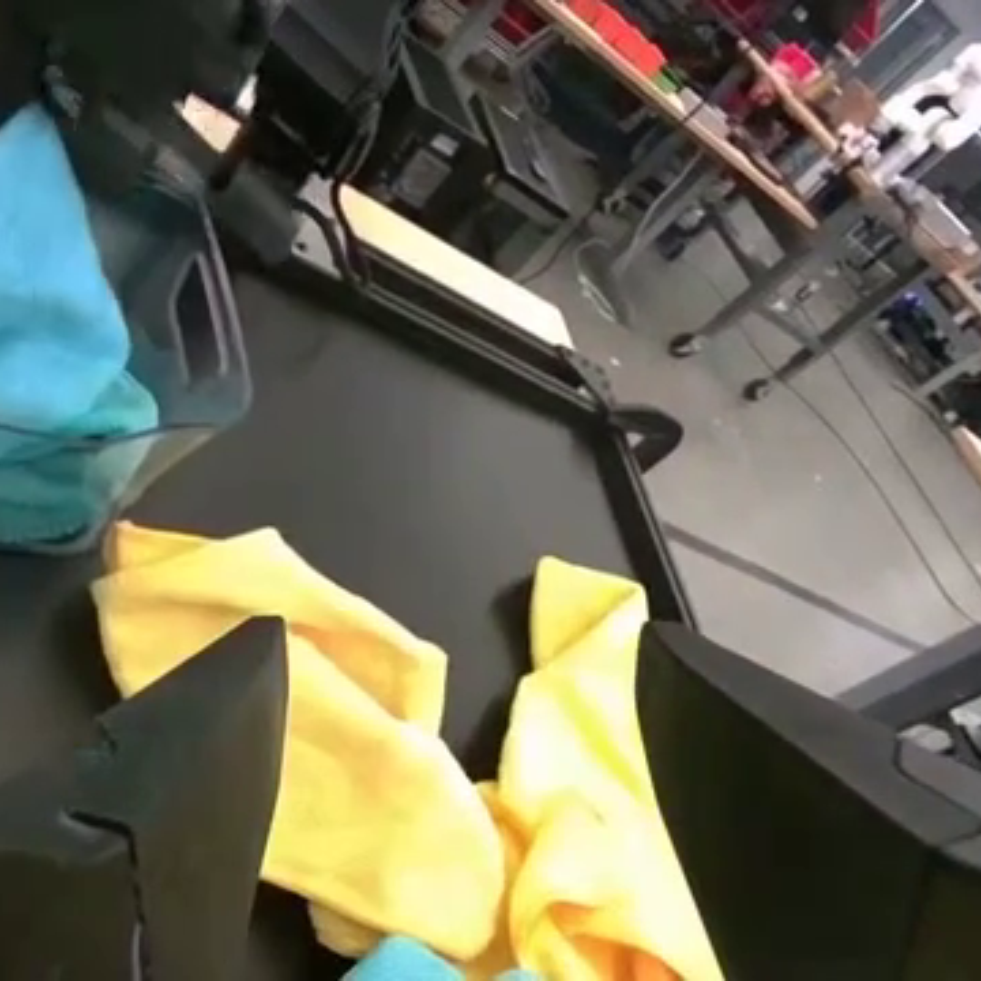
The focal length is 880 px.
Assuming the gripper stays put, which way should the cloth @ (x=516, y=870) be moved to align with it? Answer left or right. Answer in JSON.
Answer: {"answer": "left"}
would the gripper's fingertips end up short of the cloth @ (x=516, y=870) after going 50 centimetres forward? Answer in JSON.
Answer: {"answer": false}
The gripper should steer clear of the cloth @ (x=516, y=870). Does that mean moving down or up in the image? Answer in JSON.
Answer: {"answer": "up"}
